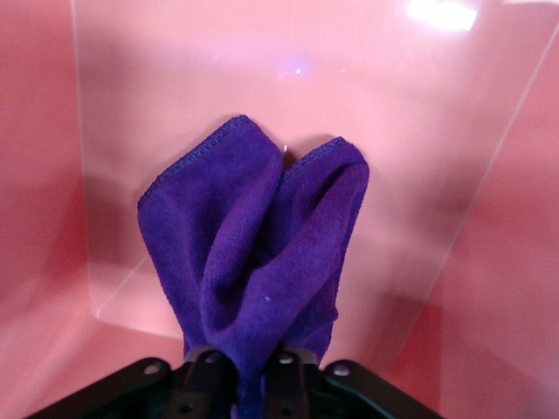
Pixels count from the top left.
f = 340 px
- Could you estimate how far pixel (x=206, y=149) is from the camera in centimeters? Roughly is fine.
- 18 cm
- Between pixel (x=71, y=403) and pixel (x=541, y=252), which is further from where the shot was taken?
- Pixel (x=541, y=252)
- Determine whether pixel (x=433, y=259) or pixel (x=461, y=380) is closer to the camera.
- Pixel (x=461, y=380)
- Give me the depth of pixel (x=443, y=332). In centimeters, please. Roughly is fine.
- 20 cm
